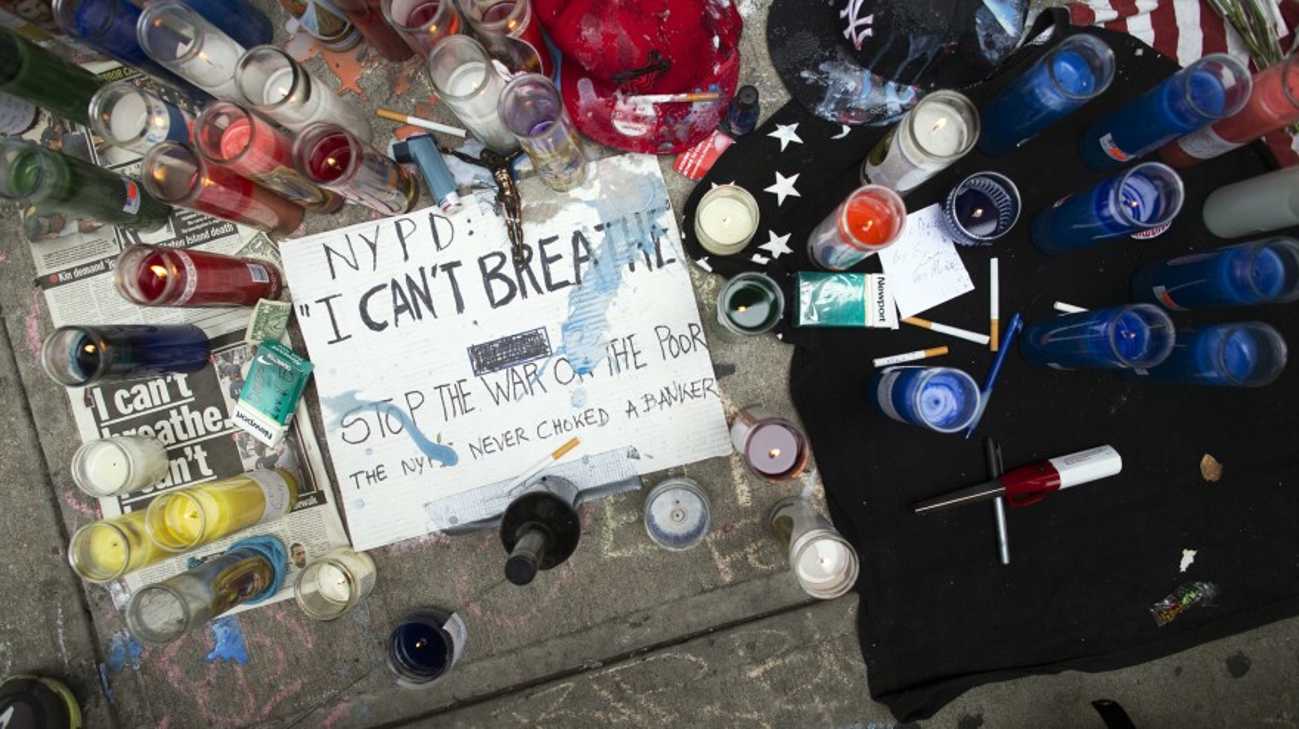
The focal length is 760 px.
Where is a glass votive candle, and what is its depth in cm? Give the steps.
Pixel: (123, 351)
Edges: (42, 357), (210, 347)
Apparent size = √((210 − 42)² + (357 − 347)²) = 168 px
Actual size ≈ 15.1 cm
Distance = focal length × actual size / apparent size = 760 × 15.1 / 168 = 68.3 cm
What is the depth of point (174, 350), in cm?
71.3
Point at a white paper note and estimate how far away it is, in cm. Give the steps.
Pixel: (924, 264)
Edges: (924, 208), (924, 310)
Apparent size = 310 − 208 = 102 px
Actual size ≈ 9.8 cm
Distance = focal length × actual size / apparent size = 760 × 9.8 / 102 = 73.0 cm
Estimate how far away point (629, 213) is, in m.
0.74
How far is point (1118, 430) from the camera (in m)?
0.73
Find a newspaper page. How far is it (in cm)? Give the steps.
Pixel: (174, 396)
Edges: (46, 126), (290, 595)
Apparent size = √((290 − 46)² + (595 − 126)²) = 529 px
Actual size ≈ 52.5 cm
Distance = focal length × actual size / apparent size = 760 × 52.5 / 529 = 75.4 cm
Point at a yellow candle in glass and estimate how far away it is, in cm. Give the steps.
Pixel: (219, 508)
Edges: (146, 529), (297, 484)
Apparent size = √((297 − 146)² + (529 − 484)²) = 158 px
Actual size ≈ 13.9 cm
Distance = focal length × actual size / apparent size = 760 × 13.9 / 158 = 66.9 cm
